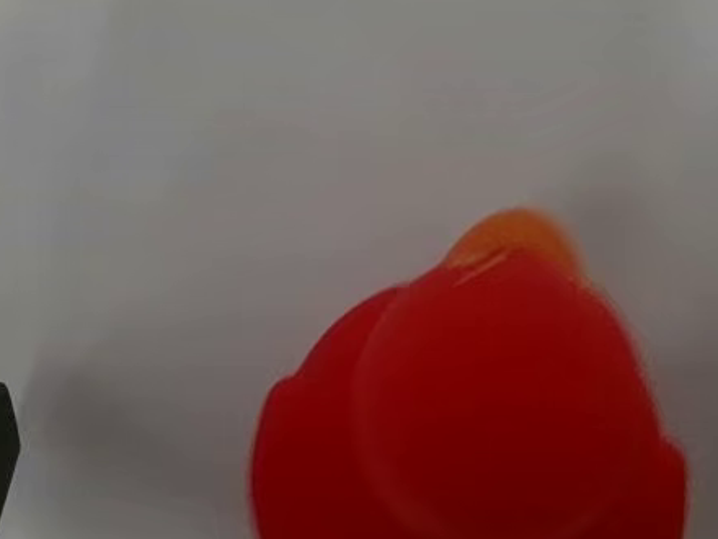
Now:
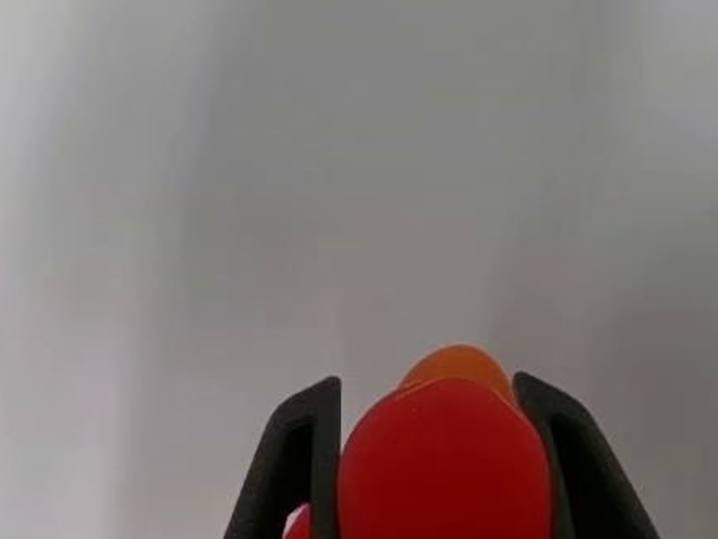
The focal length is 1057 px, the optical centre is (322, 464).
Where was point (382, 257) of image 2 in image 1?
[536, 4]
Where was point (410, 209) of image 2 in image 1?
out of view
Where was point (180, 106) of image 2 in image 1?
out of view
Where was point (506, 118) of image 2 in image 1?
out of view
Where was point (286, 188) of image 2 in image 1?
out of view
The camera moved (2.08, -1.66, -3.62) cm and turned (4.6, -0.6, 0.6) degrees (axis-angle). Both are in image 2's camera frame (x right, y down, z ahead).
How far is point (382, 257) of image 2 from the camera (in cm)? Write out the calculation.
In image 1: (536, 4)
Lens distortion: small
Without the rotation = (536, 4) rotated by (-4.6, 0.6, -0.6) degrees = (537, 99)
Shift in y = 99 - 257 = -158 px
Pixels from centre = 99 - 464 = -365 px
Depth = (focal length · move down - pixels from centre · move ahead) / shift = (1057 · (-1.66) - (-365) · (-3.62)) / (-158) = (-1754.62 - 1321.3) / (-158) = -3075.92 / (-158) = 19.5 cm
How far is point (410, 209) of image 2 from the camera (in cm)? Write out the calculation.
In image 1: out of view, so can't triangulate
Depth by eye ≈ 19.3 cm
